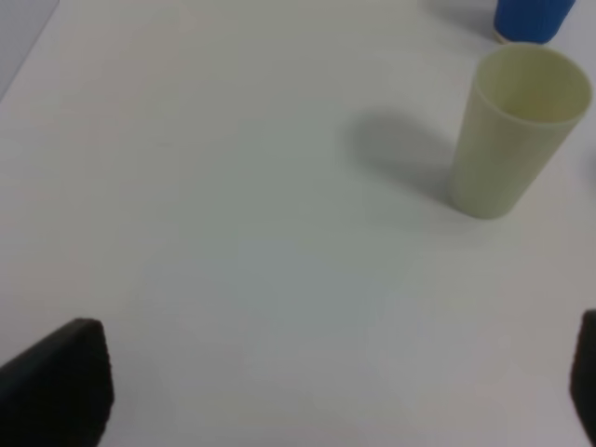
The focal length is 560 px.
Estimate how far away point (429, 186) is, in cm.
43.3
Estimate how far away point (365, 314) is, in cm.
36.3
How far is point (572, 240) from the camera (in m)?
0.41
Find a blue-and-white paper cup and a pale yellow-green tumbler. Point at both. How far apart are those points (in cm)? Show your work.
Blue-and-white paper cup: pixel (531, 18), depth ~ 48.9 cm
Pale yellow-green tumbler: pixel (517, 130), depth ~ 32.6 cm
Difference across the image ~ 14.4 cm
Depth difference = 48.9 - 32.6 = 16.3 cm
Distance = sqrt(difference across the image**2 + depth difference**2) = sqrt(14.4**2 + 16.3**2) = 21.7 cm
